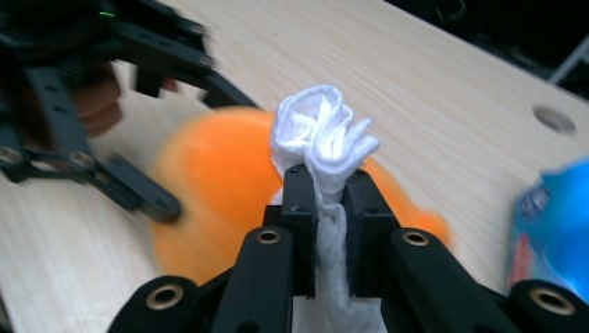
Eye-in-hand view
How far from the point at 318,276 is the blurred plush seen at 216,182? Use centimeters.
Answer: 5.4 cm or so.
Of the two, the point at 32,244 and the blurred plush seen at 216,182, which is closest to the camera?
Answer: The blurred plush seen at 216,182, by the look of it.
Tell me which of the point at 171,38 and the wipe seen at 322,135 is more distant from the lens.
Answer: It's the point at 171,38.
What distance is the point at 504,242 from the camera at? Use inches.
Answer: 9.5 in from the camera.
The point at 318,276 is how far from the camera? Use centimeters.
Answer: Roughly 8.6 cm from the viewpoint.
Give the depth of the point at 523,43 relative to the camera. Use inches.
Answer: About 69.0 in from the camera.
